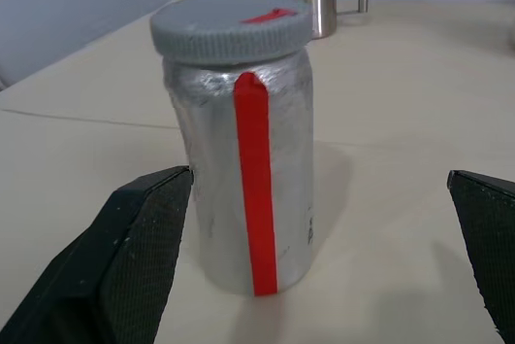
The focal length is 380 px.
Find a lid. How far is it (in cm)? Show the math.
Location: (221, 28)
Opposite edges: (151, 29), (311, 29)
Apparent size = 311 - 151 = 160 px
True size ≈ 5.0 cm
Depth = focal length × true size / apparent size = 380 × 5.0 / 160 = 11.9 cm
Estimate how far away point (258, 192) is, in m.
0.131
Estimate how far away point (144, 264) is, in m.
0.071
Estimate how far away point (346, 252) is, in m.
0.174
